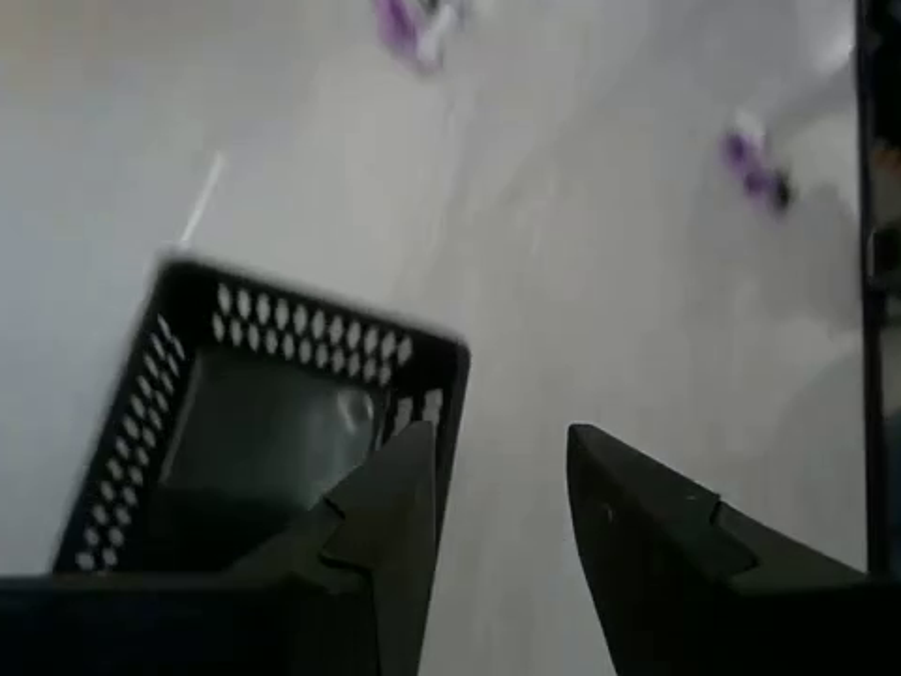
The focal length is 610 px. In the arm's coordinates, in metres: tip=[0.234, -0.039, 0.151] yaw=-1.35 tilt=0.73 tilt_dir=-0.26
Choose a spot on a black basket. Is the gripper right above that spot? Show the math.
Black basket: pixel (278, 378)
Where the gripper would land: (329, 490)
Error right in the image ~ -0.024 m
Error up in the image ~ 0.044 m
Image right, in the arm's axes = (cos(yaw), sin(yaw)) = (cos(-1.35), sin(-1.35)) = (0.219, -0.976)
Image up, in the arm's axes = (-sin(yaw), cos(yaw)) = (0.976, 0.219)
Move = error right * image right + error up * image up = -0.024 * (0.219, -0.976) + 0.044 * (0.976, 0.219) = (0.038, 0.033) m
Goal = tip + move = (0.234, -0.039) + (0.038, 0.033) = (0.272, -0.006) m
Length of the move = sqrt(0.038**2 + 0.033**2) = 0.050 m
Lined up (within 0.02 m)? 0.050 >= 0.02, so no
